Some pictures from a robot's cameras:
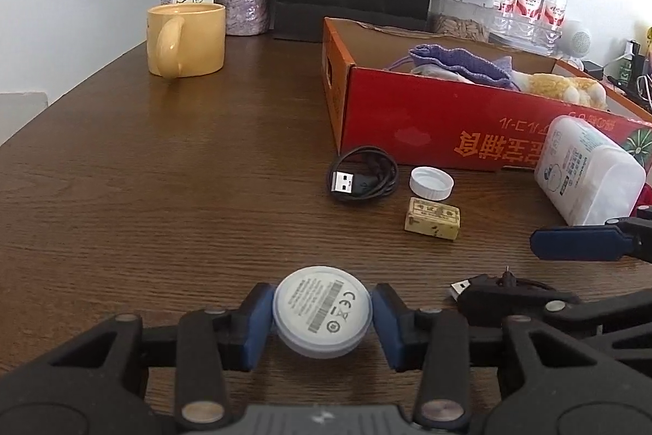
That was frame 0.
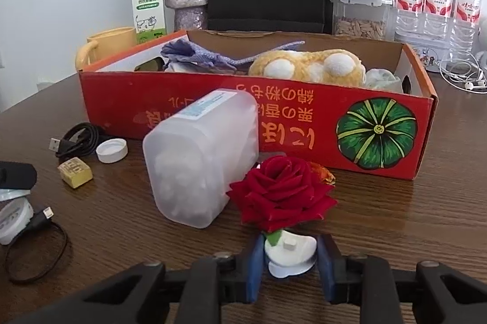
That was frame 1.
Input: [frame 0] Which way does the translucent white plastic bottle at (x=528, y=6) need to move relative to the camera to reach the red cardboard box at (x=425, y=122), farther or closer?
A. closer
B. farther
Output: A
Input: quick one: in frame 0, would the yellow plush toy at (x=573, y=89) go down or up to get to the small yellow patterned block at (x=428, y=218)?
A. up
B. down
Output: B
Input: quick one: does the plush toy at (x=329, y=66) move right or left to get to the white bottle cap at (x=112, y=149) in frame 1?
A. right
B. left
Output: B
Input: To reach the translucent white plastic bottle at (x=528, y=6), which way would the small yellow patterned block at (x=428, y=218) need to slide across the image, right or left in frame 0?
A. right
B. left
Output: A
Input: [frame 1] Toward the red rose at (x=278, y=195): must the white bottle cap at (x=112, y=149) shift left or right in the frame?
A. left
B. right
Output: B
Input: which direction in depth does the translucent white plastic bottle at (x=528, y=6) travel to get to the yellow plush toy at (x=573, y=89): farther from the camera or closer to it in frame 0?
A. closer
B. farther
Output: A
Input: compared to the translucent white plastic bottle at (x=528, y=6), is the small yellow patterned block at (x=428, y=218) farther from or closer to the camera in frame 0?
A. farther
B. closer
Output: B
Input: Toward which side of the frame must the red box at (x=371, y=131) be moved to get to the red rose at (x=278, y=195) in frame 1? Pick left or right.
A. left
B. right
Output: A
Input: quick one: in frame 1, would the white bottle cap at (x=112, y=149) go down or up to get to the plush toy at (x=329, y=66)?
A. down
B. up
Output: B
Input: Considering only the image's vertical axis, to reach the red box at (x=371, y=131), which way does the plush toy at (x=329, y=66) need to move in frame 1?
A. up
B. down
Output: B
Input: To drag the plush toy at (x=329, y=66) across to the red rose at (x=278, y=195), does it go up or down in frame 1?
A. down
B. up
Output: A
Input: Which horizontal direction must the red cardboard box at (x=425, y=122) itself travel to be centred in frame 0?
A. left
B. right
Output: A
